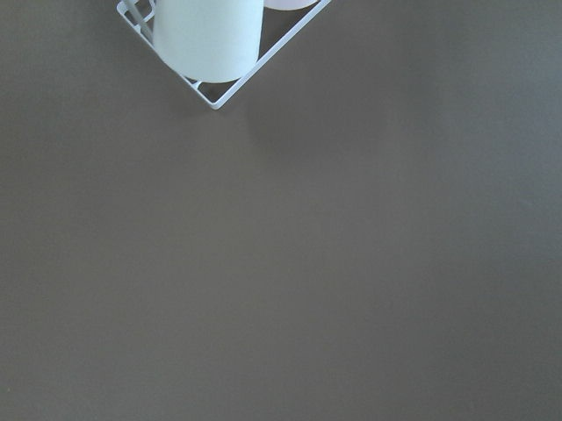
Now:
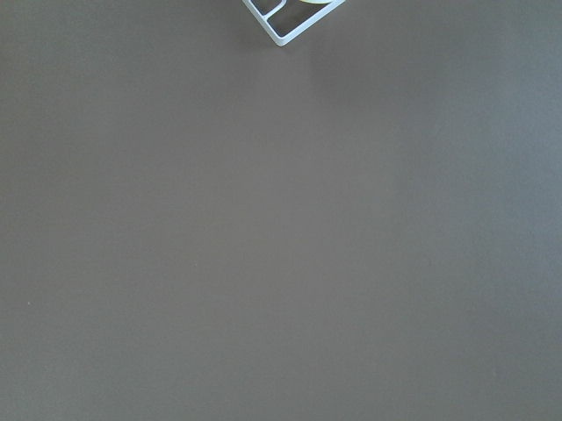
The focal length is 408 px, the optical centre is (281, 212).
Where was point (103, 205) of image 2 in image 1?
[65, 289]
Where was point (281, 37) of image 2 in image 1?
[213, 102]
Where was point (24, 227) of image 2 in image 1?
out of view
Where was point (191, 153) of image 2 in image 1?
[143, 226]
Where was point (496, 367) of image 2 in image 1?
[472, 401]
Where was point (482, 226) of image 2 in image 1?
[440, 260]
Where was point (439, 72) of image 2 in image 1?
[376, 111]
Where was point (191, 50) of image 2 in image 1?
[131, 126]
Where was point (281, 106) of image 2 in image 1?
[224, 168]
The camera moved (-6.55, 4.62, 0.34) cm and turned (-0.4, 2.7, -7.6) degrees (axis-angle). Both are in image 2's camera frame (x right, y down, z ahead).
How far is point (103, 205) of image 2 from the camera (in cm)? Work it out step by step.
Match in image 1: (65, 289)
Lens distortion: small
With the camera's turn undone = (65, 289) rotated by (0.4, -2.7, 7.6) degrees = (32, 257)
Shift in x = 32 − 103 = -71 px
Pixels from centre = 32 − 281 = -249 px
Depth = (focal length × move right − pixels from centre × move ahead) ÷ shift = (408 × (-6.55) − (-249) × 0.34) ÷ (-71) = (-2672.4 − (-84.66)) ÷ (-71) = -2587.74 ÷ (-71) = 36.4 cm
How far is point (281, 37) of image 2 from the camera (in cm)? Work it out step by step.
Match in image 1: (213, 102)
Lens distortion: small
With the camera's turn undone = (213, 102) rotated by (0.4, -2.7, 7.6) degrees = (209, 89)
Shift in x = 209 − 281 = -72 px
Pixels from centre = 209 − 281 = -72 px
Depth = (focal length × move right − pixels from centre × move ahead) ÷ shift = (408 × (-6.55) − (-72) × 0.34) ÷ (-72) = (-2672.4 − (-24.48)) ÷ (-72) = -2647.92 ÷ (-72) = 36.8 cm
